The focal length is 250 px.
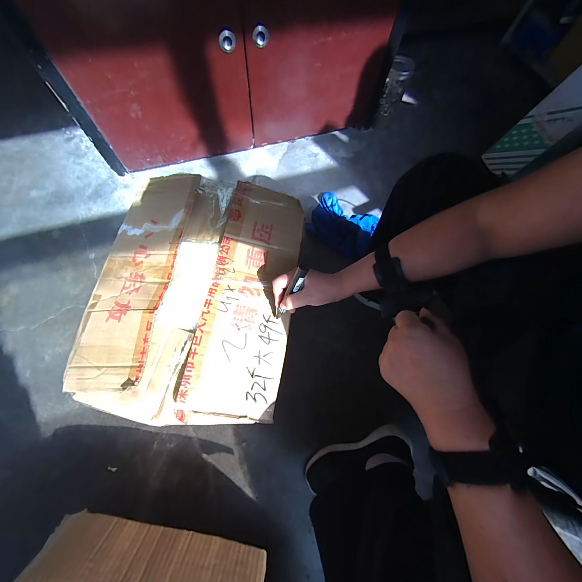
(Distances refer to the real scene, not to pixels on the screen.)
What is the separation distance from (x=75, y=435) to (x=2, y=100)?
4.615 ft

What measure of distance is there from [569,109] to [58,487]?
1587mm

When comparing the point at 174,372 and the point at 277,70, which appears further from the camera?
the point at 277,70

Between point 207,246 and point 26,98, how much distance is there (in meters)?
1.304

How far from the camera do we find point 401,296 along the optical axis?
14.43 inches

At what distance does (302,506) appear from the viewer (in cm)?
55.8

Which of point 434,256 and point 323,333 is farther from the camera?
point 323,333

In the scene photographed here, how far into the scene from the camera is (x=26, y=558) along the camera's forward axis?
0.468 metres

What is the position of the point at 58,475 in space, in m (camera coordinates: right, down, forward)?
(-0.507, 0.402, 0.549)

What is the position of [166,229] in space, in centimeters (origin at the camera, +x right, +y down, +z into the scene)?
(-23.8, -11.7, 47.9)

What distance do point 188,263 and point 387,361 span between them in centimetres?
36.3

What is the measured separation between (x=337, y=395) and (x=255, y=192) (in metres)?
0.521

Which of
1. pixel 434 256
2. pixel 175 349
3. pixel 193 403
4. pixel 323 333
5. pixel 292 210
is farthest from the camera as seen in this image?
pixel 323 333

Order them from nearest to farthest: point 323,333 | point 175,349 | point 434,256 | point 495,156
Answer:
point 434,256, point 175,349, point 323,333, point 495,156

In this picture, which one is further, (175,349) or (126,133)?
(126,133)

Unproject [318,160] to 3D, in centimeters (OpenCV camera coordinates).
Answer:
(10.1, -47.6, 91.5)

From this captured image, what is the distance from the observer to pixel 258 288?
0.454 m

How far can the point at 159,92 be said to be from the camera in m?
0.664

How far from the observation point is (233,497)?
54.9 centimetres

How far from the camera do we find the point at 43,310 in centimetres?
68.2

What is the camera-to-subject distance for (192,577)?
361 millimetres

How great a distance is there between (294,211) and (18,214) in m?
0.896

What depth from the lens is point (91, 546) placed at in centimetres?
37.5
